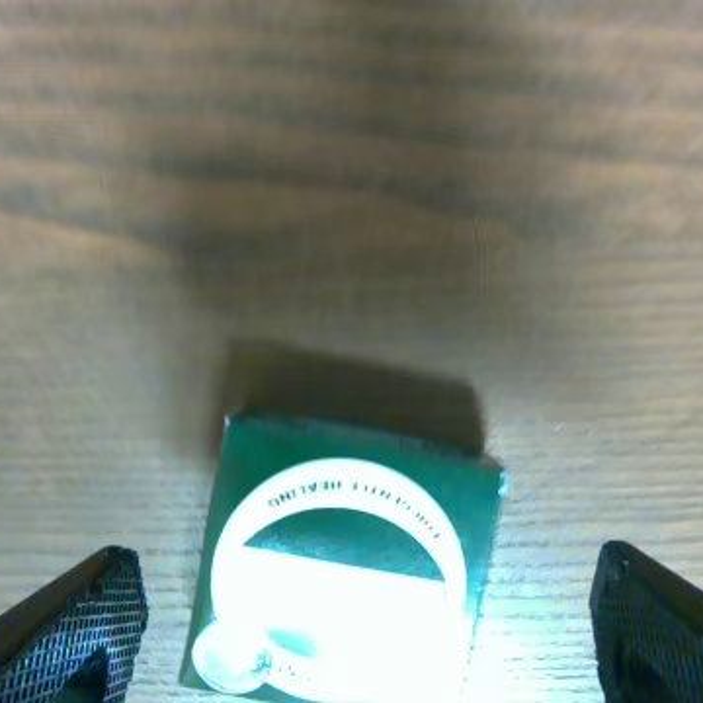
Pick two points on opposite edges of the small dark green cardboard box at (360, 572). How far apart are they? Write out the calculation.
Actual size: about 6.2 cm
Edges: (203, 545), (482, 593)
Size in the image = sqrt((482 - 203)^2 + (593 - 545)^2) = 283 px
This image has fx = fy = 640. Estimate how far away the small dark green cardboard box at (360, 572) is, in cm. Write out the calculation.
Distance from the camera = focal length * actual size / size in the image = 640 * 6.2 / 283 = 14.0 cm
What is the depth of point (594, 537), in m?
0.167
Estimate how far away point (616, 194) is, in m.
0.162
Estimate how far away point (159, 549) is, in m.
0.164
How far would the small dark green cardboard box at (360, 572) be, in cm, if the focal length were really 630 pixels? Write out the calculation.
Distance from the camera = focal length * actual size / size in the image = 630 * 6.2 / 283 = 13.8 cm
